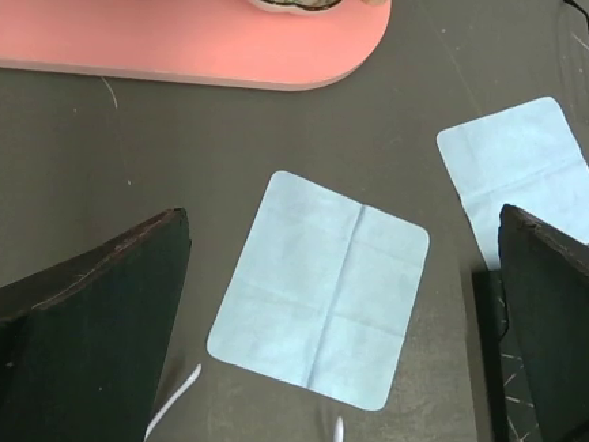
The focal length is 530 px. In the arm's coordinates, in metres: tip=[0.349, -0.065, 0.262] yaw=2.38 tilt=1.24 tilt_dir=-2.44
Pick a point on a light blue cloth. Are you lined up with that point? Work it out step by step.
Light blue cloth: pixel (320, 298)
Going straight down, the gripper lands at: (240, 295)
Gap right in the image: about 0.057 m
Gap up in the image: about 0.000 m
Image right, in the arm's axes = (cos(yaw), sin(yaw)) = (cos(2.38), sin(2.38)) = (-0.724, 0.690)
Image up, in the arm's axes = (-sin(yaw), cos(yaw)) = (-0.690, -0.724)
Move = gap right * image right + gap up * image up = 0.057 * (-0.724, 0.690) + 0.000 * (-0.690, -0.724) = (-0.041, 0.039) m
Goal = tip + move = (0.349, -0.065) + (-0.041, 0.039) = (0.308, -0.026) m
Distance to move = sqrt((-0.041)^2 + 0.039^2) = 0.057 m
Lined up (within 0.02 m)? 0.057 >= 0.02, so no
